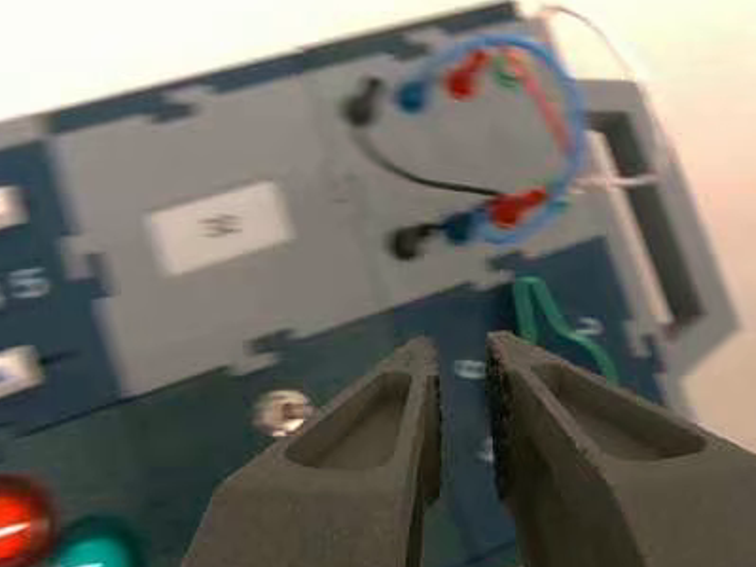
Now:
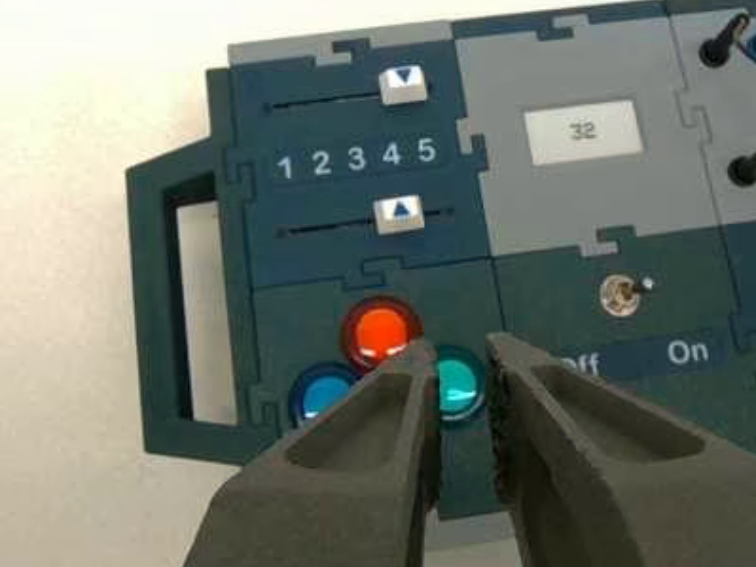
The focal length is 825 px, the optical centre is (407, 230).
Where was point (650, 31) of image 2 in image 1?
[287, 93]
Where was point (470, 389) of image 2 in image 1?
[118, 566]
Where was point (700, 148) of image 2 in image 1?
[355, 224]
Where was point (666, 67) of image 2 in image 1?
[308, 134]
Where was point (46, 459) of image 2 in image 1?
out of view
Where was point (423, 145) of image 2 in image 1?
[21, 278]
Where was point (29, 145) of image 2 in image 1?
out of view
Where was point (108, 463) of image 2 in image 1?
out of view
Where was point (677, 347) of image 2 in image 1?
hidden
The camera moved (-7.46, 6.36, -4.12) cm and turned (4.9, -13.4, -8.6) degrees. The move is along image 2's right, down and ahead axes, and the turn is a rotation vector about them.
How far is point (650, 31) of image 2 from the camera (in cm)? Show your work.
Match in image 1: (287, 93)
Lens distortion: small
With the camera's turn undone = (287, 93) rotated by (-4.9, 13.4, 8.6) degrees = (497, 163)
Disparity in x = 497 - 650 = -153 px
Pixels from centre = 497 - 407 = 90 px
Depth = (focal length * move right - pixels from centre * move ahead) / disparity = (825 * (-7.46) - 90 * (-4.12)) / (-153) = (-6154.5 - (-370.8)) / (-153) = -5783.7 / (-153) = 37.8 cm
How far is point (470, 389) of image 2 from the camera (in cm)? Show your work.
Match in image 1: (118, 566)
Lens distortion: small
With the camera's turn undone = (118, 566) rotated by (-4.9, 13.4, 8.6) degrees = (265, 596)
Disparity in y = 596 - 389 = 207 px
Pixels from centre = 596 - 230 = 366 px
Depth = (focal length * move down - pixels from centre * move ahead) / disparity = (825 * 6.36 - 366 * (-4.12)) / 207 = (5247 - (-1507.92)) / 207 = 6754.92 / 207 = 32.6 cm
